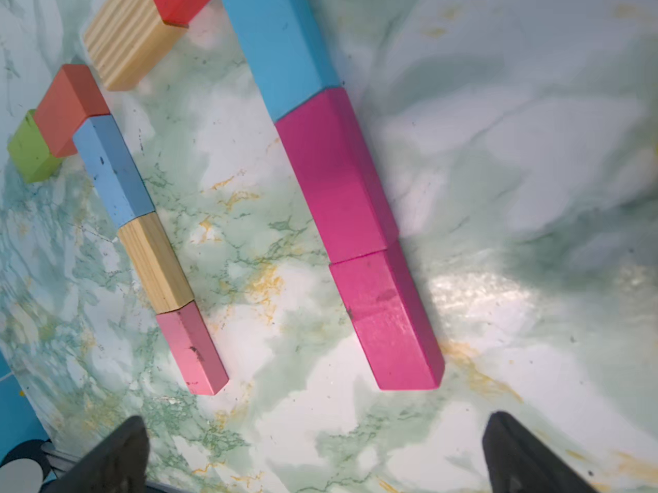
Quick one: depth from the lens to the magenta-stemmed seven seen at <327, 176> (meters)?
about 0.135 meters

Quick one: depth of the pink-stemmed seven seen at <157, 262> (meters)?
about 0.212 meters

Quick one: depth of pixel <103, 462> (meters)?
about 0.073 meters

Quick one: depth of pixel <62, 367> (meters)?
about 0.387 meters

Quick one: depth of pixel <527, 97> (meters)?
about 0.113 meters

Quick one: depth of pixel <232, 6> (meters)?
about 0.130 meters

